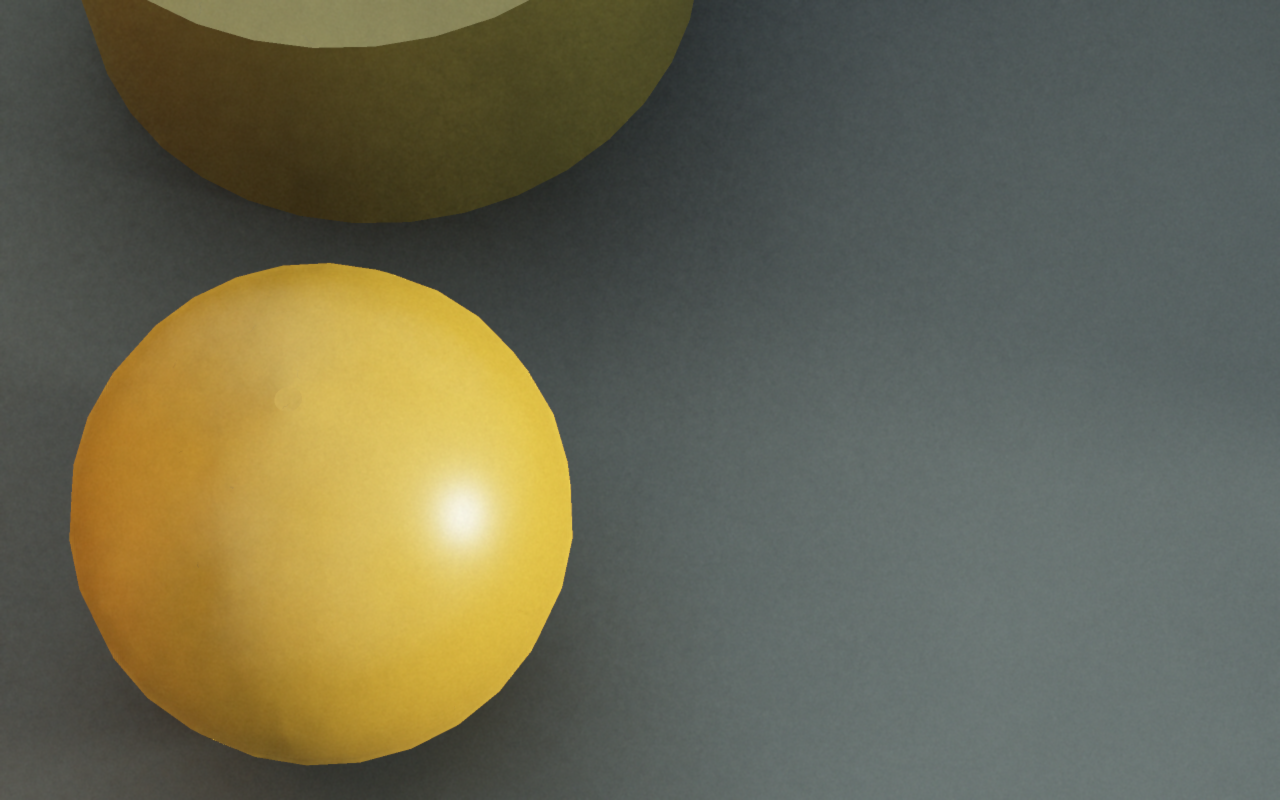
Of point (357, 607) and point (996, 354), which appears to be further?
point (996, 354)

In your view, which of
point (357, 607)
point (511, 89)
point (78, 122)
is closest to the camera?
point (357, 607)

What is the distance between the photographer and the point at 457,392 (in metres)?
0.370

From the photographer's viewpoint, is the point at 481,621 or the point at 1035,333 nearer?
the point at 481,621

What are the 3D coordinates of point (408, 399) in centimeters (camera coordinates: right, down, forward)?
(-2.9, 0.0, 36.6)

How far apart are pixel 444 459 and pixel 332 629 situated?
25 mm

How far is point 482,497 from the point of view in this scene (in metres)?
0.368

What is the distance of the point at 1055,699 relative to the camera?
41.2 cm

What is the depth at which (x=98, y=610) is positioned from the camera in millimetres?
378

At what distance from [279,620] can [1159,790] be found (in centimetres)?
12.7

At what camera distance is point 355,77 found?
0.416m

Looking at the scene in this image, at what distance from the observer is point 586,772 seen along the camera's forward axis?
410mm

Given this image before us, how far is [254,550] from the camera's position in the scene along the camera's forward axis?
1.179ft

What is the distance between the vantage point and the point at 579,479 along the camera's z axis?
430mm

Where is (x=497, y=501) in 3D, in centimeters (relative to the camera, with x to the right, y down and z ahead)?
(-1.8, 1.3, 37.0)

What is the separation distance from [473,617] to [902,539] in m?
0.081

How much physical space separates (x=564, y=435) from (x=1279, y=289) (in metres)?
0.110
